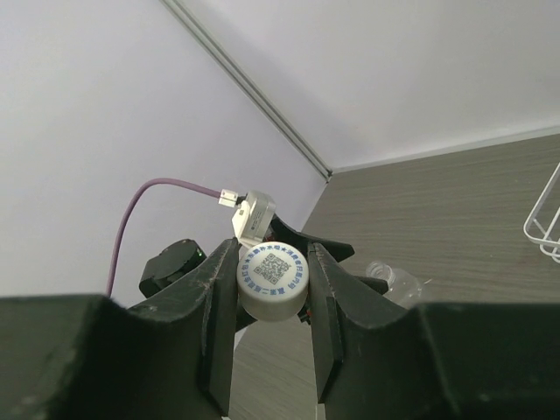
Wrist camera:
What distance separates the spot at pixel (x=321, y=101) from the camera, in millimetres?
Somewhere near 893 mm.
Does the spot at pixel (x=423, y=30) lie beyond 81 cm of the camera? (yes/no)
No
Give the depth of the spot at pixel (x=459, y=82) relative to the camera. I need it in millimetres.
About 662 mm.
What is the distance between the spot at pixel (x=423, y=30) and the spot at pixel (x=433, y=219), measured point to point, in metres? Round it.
~0.35 m
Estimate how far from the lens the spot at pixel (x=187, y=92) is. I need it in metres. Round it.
0.87 m.
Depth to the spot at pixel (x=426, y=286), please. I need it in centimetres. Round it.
I'd estimate 59 cm.
